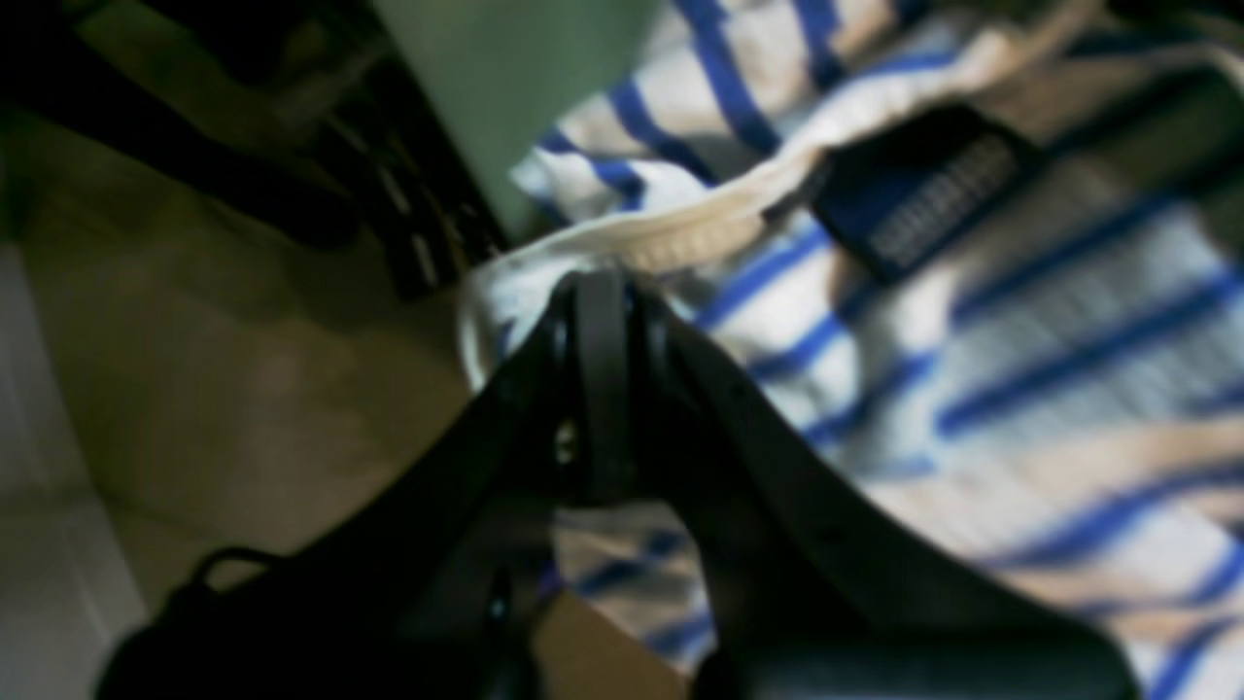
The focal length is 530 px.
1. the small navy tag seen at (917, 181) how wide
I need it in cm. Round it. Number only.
4
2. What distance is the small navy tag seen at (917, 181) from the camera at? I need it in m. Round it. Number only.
0.15
